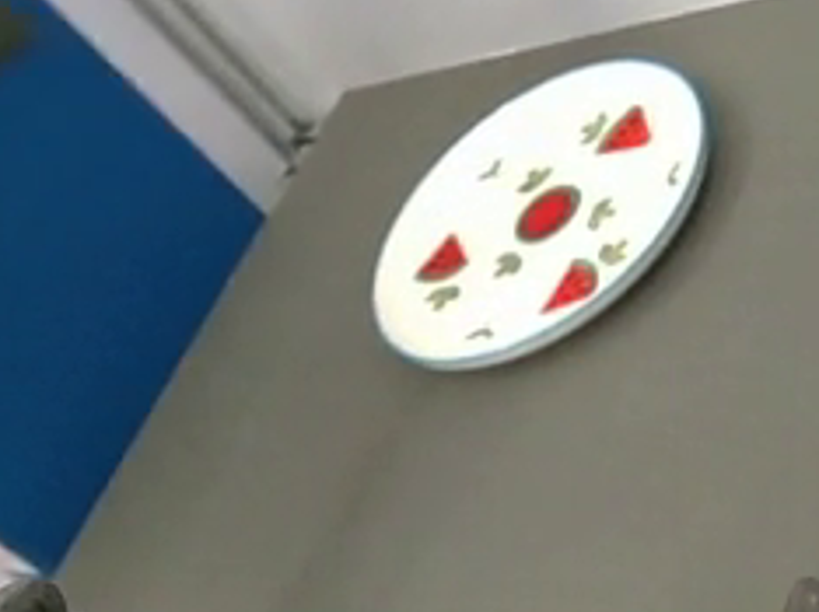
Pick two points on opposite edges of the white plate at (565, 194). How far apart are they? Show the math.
Real span ≈ 20.5 cm
Opposite edges: (404, 353), (681, 76)
Span in pixels = √((681 − 404)² + (353 − 76)²) = 392 px
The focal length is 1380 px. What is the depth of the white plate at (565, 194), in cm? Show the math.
Distance from the camera = focal length × real span ÷ span in pixels = 1380 × 20.5 ÷ 392 = 72.2 cm
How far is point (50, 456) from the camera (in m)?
0.84
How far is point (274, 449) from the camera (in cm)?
76.9
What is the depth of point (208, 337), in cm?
89.4
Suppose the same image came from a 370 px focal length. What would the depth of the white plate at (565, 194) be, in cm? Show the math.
Distance from the camera = focal length × real span ÷ span in pixels = 370 × 20.5 ÷ 392 = 19.3 cm
